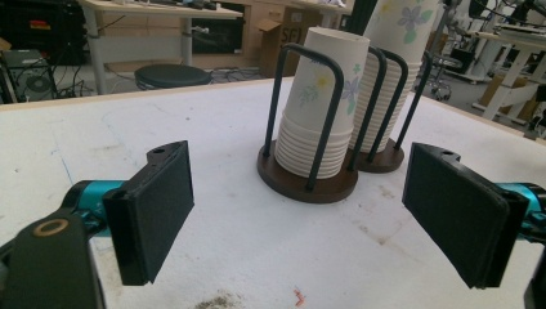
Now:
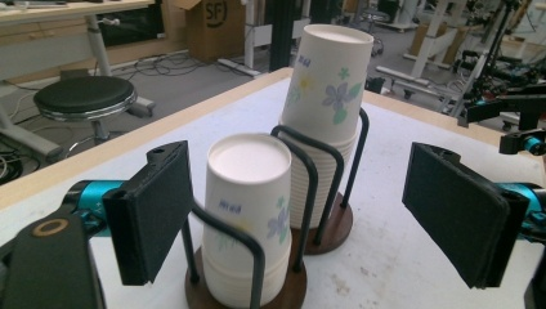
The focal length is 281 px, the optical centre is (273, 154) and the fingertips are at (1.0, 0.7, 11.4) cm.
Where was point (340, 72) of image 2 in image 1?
out of view
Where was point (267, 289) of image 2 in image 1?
[325, 163]
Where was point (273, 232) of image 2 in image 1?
[345, 96]
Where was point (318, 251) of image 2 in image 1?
[369, 168]
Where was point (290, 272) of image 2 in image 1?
[344, 168]
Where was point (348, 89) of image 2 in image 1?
[421, 12]
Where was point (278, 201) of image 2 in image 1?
[355, 67]
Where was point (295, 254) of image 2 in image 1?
[350, 157]
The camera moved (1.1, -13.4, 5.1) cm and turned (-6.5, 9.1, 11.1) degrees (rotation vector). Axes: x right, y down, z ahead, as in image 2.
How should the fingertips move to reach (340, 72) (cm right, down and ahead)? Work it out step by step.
In image 1: out of view, so can't triangulate
Depth by eye ≈ 20.0 cm
Right of the camera = (x − centre x) × depth ÷ focal length = (340 − 273) × 20.0 ÷ 281 = 4.8 cm
Down from the camera = (y − centre y) × depth ÷ focal length = (72 − 154) × 20.0 ÷ 281 = -5.8 cm
From the fingertips = (right, down, depth) − fingertips = (4.8, -5.8, 20.0) − (1.0, 0.7, 11.4) = (3.8, -6.5, 8.6) cm
Between the fingers? no
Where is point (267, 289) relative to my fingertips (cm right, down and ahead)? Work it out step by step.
In image 1: (325, 163)
Lens distortion: small
With the camera's turn undone = (325, 163) rotated by (6.5, -9.1, -11.1) degrees = (278, 126)
Parallax in y = 126 − 289 = -163 px
Pixels from centre = 126 − 154 = -28 px
Depth = (focal length × move down − pixels from centre × move ahead) ÷ parallax = (281 × (-13.4) − (-28) × 5.1) ÷ (-163) = (-3765.4 − (-142.8)) ÷ (-163) = -3622.6 ÷ (-163) = 22.2 cm
Right of the camera = (x − centre x) × depth ÷ focal length = (267 − 273) × 22.2 ÷ 281 = -0.5 cm
Down from the camera = (y − centre y) × depth ÷ focal length = (289 − 154) × 22.2 ÷ 281 = 10.7 cm
From the fingertips = (right, down, depth) − fingertips = (-0.5, 10.7, 22.2) − (1.0, 0.7, 11.4) = (-1.5, 10.0, 10.8) cm
Between the fingers? no
